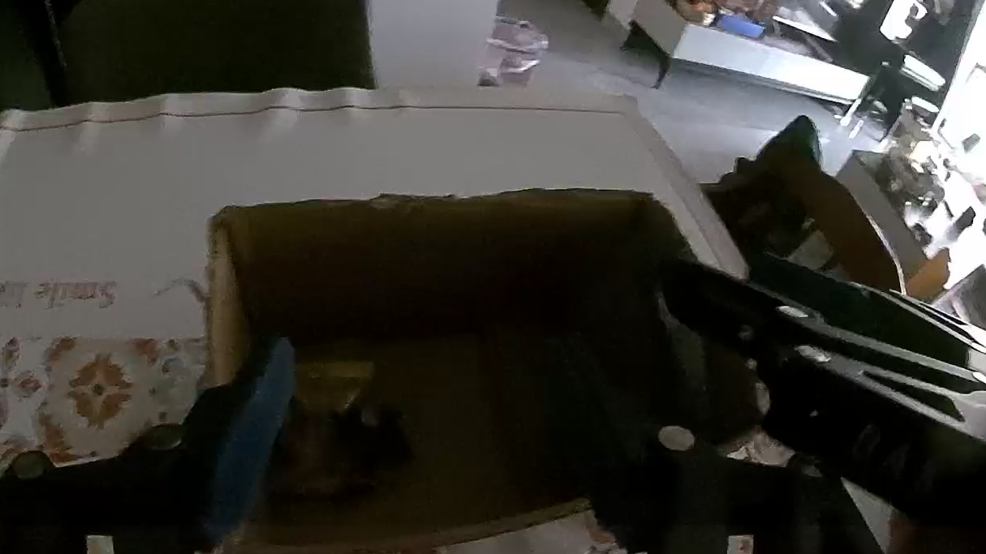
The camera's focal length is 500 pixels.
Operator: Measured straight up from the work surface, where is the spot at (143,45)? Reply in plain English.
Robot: It's 48 mm up.
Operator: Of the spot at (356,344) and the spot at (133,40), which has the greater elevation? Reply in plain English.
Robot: It's the spot at (133,40).
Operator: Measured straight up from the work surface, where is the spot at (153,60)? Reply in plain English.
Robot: It's 30 mm up.
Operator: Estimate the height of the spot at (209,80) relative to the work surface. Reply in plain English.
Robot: Its height is 0 mm.
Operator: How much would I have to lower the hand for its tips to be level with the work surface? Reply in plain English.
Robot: The tips are 197 mm up.
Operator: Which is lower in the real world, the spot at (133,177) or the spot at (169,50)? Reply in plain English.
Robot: The spot at (133,177) is lower.
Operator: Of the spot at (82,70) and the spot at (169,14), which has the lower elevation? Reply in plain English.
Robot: The spot at (82,70) is lower.
